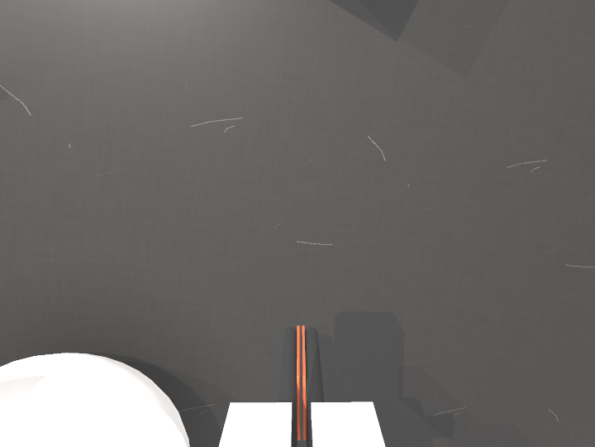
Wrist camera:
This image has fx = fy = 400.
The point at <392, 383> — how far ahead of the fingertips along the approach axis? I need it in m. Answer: 0.076 m
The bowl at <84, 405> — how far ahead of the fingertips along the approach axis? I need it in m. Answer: 0.048 m
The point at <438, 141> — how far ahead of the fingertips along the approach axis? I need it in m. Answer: 0.063 m
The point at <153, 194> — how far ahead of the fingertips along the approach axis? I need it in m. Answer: 0.047 m
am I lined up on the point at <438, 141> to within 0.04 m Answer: no
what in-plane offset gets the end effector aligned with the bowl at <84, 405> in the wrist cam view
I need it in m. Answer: left 0.109 m and down 0.057 m
